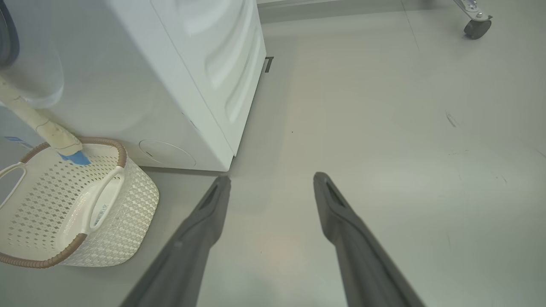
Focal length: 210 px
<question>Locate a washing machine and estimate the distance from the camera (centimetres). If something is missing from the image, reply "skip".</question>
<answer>column 179, row 76, 28 cm</answer>
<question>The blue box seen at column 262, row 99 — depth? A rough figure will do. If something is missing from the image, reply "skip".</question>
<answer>skip</answer>
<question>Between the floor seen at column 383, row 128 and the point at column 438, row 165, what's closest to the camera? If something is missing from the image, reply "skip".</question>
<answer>The point at column 438, row 165.</answer>
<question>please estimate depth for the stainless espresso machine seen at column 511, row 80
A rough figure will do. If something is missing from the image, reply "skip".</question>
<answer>skip</answer>
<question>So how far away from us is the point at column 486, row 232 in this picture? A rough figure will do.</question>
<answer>33 cm.</answer>
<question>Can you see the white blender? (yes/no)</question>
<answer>No.</answer>
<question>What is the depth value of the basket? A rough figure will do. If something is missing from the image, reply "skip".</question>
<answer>36 cm.</answer>
